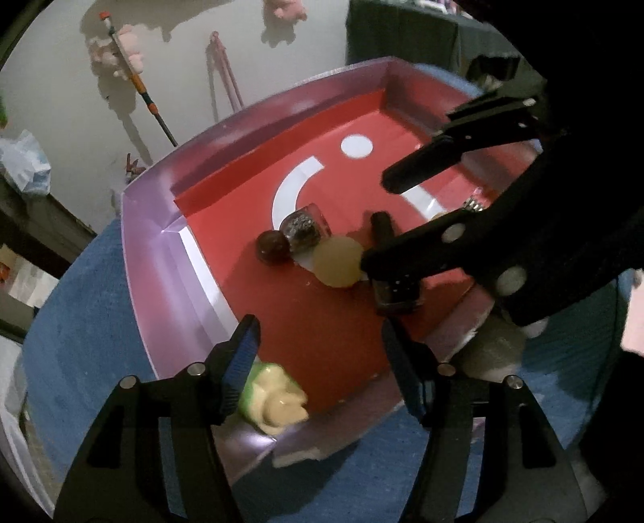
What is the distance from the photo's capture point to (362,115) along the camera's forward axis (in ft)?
0.800

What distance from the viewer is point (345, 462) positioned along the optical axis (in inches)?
4.80

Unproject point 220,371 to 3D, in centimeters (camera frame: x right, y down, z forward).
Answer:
(-3.3, 3.9, 7.2)

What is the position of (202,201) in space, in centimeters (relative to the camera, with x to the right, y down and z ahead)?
(-10.8, -5.0, 20.7)

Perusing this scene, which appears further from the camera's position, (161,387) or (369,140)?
(369,140)

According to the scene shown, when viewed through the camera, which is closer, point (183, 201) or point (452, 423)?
point (452, 423)

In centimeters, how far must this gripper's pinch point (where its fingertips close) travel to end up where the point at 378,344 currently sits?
5.1

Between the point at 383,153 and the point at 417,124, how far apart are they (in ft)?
0.228

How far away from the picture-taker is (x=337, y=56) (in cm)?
111.4

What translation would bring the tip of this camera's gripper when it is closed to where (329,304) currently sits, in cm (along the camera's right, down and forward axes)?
(0.7, -0.2, 4.0)

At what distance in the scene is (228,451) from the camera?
0.092 m

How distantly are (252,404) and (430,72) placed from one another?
20.40 inches

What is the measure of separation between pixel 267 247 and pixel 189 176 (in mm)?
103

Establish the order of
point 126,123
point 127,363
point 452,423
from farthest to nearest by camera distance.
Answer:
point 126,123 → point 127,363 → point 452,423

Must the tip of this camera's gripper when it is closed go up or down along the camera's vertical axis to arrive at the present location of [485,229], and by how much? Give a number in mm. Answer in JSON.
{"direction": "up", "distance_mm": 43}

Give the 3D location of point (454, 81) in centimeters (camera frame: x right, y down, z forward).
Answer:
(23.8, -30.9, 30.9)

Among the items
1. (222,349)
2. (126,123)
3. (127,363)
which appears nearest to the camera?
(222,349)

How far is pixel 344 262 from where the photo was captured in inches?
6.47

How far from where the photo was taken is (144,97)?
62.2cm

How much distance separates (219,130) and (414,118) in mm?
211

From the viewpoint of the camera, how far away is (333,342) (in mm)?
158

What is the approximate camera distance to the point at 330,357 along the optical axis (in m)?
0.154

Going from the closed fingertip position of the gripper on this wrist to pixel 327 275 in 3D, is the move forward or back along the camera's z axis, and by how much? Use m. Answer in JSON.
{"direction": "forward", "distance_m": 0.031}

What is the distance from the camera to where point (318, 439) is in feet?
0.370

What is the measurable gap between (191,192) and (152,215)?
0.045 meters

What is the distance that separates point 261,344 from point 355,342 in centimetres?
6.4

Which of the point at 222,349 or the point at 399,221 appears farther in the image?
the point at 399,221
